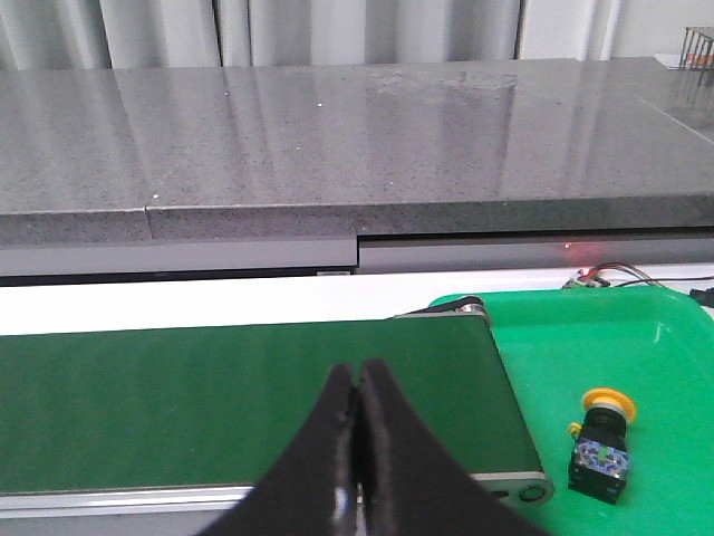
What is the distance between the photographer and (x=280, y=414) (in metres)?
0.371

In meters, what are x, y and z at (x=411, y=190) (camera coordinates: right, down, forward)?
(0.063, -0.070, 0.598)

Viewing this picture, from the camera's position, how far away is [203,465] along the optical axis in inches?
13.36

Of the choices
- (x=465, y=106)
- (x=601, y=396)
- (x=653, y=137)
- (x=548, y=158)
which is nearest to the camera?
(x=601, y=396)

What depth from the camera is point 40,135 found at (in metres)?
0.754

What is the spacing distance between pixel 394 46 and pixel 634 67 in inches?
18.25

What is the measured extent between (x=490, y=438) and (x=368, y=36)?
0.980 meters

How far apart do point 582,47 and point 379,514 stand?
1.197 m

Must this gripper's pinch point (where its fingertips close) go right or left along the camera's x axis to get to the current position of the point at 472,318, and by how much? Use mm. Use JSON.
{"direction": "right", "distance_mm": 94}

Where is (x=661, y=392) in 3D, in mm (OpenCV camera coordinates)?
(260, 116, 468)

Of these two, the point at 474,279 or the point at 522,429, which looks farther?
the point at 474,279

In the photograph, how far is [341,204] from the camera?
574 mm

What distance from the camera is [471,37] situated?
115.0 cm

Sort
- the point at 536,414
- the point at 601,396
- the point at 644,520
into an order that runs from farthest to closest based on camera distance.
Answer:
the point at 536,414
the point at 601,396
the point at 644,520

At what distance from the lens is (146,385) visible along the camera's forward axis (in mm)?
396

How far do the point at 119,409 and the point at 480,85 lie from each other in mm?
781

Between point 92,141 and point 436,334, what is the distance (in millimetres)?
554

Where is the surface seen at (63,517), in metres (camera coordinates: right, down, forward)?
(-0.176, 0.159, 0.335)

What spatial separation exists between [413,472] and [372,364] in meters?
0.041

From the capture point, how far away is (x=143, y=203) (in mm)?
582

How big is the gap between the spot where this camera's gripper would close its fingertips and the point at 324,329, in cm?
32.7

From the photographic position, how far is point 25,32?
111.3cm

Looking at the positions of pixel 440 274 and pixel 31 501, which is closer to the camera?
pixel 31 501

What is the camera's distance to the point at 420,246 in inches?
24.58

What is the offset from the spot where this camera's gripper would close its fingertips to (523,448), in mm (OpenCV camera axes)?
(103, 88, 227)

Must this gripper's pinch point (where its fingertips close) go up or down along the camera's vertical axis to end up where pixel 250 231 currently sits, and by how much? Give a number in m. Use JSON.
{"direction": "up", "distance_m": 0.057}

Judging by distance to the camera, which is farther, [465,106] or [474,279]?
[465,106]
